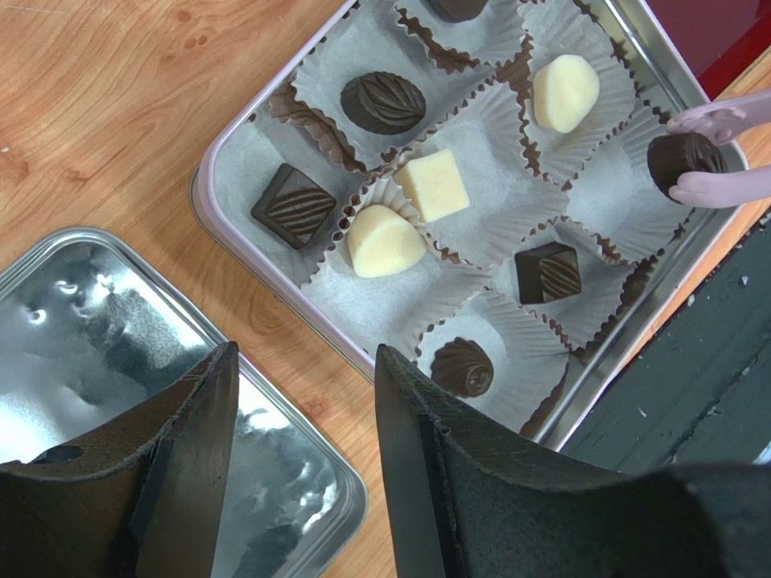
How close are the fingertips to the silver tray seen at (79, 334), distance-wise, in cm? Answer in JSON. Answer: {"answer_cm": 10.9}
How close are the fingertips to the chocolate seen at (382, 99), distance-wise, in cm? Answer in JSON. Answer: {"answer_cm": 12.5}
